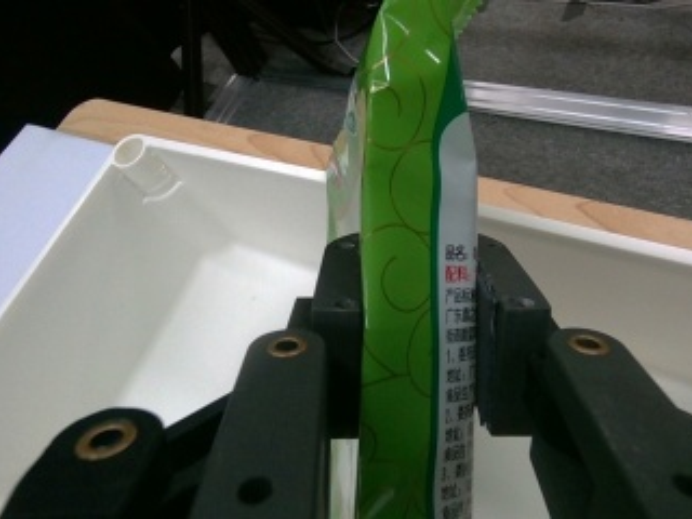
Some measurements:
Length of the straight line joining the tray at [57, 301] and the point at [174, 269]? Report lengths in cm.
Somewhere around 6.1cm.
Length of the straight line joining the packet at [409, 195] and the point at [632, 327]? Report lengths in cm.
Somewhere around 13.1cm.
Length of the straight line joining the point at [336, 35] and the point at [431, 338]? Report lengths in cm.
Somewhere around 152.1cm.
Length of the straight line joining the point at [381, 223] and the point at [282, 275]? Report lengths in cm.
Somewhere around 19.1cm.
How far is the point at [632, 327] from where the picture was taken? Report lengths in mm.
Looks like 162mm.
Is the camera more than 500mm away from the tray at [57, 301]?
No.
